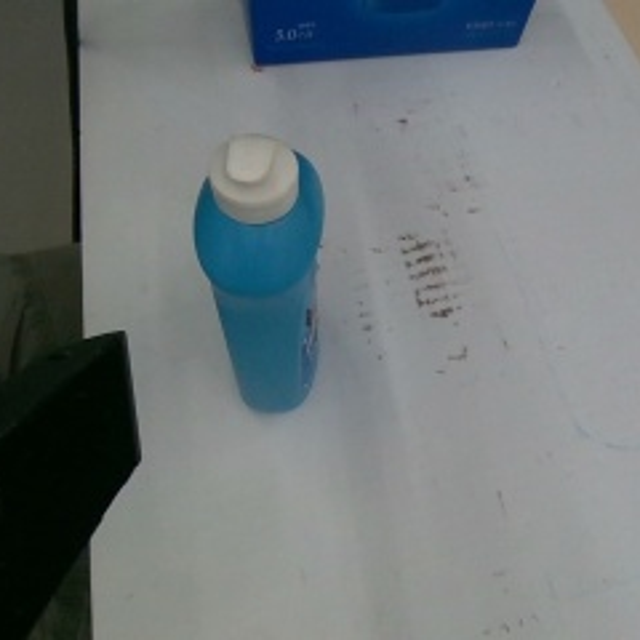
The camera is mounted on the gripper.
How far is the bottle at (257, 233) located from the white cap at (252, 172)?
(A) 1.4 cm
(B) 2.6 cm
B
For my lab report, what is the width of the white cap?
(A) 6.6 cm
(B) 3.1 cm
B
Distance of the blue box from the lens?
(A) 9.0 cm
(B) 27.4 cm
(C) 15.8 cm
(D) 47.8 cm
D
